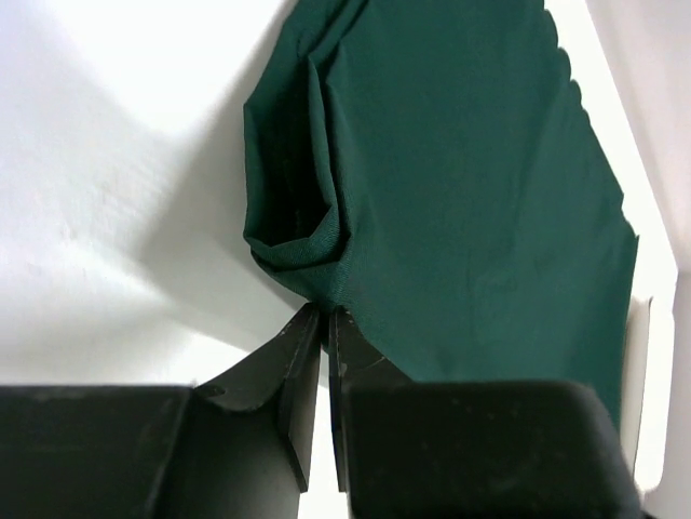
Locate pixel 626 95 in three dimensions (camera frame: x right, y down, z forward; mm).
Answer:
(358, -218, 537)

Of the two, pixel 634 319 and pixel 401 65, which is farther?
pixel 634 319

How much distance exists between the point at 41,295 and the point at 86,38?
0.297ft

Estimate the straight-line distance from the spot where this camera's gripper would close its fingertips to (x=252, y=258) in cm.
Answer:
5.9

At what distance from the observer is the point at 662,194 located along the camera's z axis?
2.259 feet

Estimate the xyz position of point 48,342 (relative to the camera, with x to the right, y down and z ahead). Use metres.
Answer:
(-0.102, 0.026, 0.142)

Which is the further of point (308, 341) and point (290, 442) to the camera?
point (308, 341)

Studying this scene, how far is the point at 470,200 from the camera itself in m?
0.28

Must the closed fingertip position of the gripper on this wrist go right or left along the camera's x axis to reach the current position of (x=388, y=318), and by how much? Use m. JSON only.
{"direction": "right", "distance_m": 0.027}

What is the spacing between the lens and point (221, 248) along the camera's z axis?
182 millimetres

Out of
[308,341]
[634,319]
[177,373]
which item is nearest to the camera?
[308,341]

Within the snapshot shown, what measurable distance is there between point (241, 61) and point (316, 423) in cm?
17.5

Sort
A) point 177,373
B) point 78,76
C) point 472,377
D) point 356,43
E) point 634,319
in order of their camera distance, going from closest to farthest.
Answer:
point 78,76 → point 177,373 → point 356,43 → point 472,377 → point 634,319

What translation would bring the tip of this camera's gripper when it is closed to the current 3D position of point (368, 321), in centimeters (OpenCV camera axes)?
(1.6, 1.2, 6.7)

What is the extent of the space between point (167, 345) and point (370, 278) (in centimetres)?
9.9

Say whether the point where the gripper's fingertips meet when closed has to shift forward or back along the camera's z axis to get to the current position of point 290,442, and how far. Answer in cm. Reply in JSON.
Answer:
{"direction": "back", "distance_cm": 6.6}

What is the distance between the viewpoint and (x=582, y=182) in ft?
1.33

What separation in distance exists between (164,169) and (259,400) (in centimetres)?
12.9

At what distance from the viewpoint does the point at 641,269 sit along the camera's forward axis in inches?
23.19

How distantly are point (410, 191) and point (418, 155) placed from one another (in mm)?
23

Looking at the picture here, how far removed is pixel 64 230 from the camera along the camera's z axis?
14.3 cm

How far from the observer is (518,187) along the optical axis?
1.052 feet

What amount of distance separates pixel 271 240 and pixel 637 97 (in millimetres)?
615

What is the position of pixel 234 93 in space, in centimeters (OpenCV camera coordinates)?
(-5.0, -7.5, 18.4)

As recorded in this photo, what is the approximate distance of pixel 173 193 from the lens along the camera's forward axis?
168 millimetres

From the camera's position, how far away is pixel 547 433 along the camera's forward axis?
0.03 metres

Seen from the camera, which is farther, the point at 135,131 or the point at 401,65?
the point at 401,65
